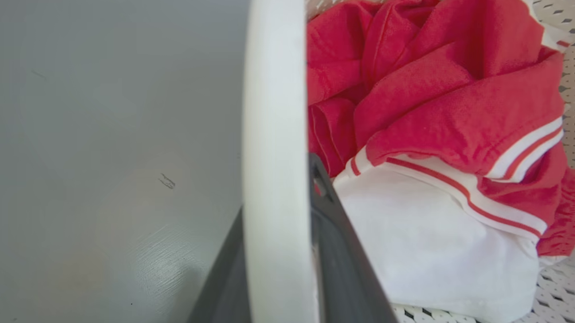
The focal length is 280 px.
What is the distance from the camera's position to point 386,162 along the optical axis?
0.498ft

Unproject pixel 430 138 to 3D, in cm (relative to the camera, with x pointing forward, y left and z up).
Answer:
(12.9, -6.6, 1.1)

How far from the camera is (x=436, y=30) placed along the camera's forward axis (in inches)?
5.39

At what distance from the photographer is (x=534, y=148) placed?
0.425ft

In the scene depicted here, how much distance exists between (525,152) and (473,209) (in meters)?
0.037

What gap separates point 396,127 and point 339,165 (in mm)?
43

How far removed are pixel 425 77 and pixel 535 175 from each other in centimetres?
7.7

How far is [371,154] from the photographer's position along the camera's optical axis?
5.66 inches

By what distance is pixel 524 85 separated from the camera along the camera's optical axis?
0.125 meters

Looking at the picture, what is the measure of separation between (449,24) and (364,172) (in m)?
0.086

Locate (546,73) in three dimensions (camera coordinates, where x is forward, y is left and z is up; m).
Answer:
(0.126, -0.122, 0.041)

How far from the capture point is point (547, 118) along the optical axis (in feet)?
0.421

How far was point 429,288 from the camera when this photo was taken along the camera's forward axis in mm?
155

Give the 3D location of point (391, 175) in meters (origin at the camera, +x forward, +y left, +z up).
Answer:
(0.154, -0.057, -0.007)

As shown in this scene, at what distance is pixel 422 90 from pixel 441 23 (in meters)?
0.035

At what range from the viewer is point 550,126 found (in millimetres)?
129

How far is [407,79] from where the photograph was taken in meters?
0.137

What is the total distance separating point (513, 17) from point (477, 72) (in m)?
0.028
